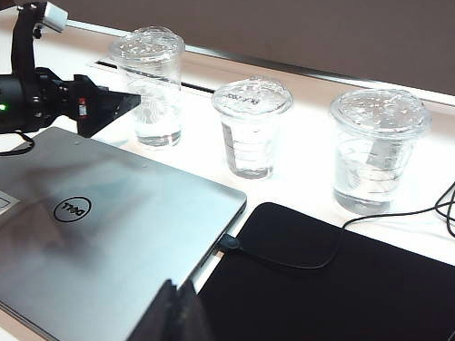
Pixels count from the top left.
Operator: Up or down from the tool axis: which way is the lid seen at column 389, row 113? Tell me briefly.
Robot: Shift down.
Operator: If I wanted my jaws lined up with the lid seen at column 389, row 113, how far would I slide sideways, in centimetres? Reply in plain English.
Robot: 17.3 centimeters right to line up with the lid seen at column 389, row 113.
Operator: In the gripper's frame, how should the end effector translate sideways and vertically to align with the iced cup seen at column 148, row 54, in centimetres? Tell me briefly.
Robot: Shift 8.6 centimeters left and 9.5 centimeters down.
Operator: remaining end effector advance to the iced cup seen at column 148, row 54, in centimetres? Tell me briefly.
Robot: The iced cup seen at column 148, row 54: 41.6 centimeters.
